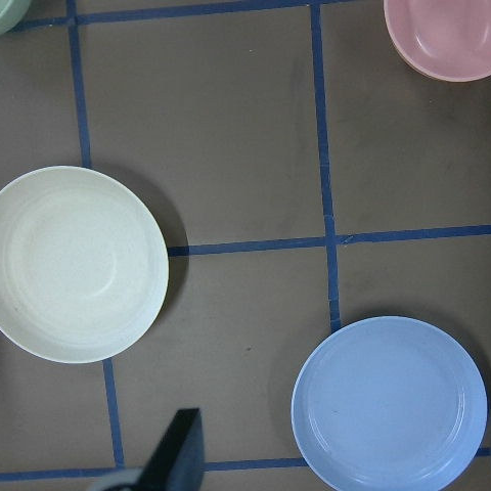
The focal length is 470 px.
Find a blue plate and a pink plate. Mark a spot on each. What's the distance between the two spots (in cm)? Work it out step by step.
Blue plate: pixel (390, 401), depth ≈ 50.9 cm
Pink plate: pixel (453, 40), depth ≈ 46.6 cm
Gap in the image plane ≈ 37.5 cm
Depth gap = 50.9 - 46.6 = 4.3 cm
Distance = sqrt(gap in the image plane^2 + depth gap^2) = sqrt(37.5^2 + 4.3^2) = 37.7 cm
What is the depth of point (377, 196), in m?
0.489
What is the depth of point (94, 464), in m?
0.526
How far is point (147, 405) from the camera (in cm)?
51.7
